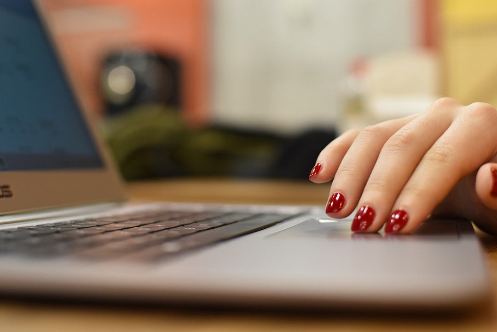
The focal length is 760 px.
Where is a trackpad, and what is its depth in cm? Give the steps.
Location: (346, 233)
Opposite edges: (271, 236), (468, 222)
Apparent span = √((468 - 271)² + (236 - 222)²) = 197 px
Actual span ≈ 9.5 cm
Depth = focal length · actual span / apparent span = 760 · 9.5 / 197 = 36.6 cm
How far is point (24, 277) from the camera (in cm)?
30.4
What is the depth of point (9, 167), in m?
0.408
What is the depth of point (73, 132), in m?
0.474
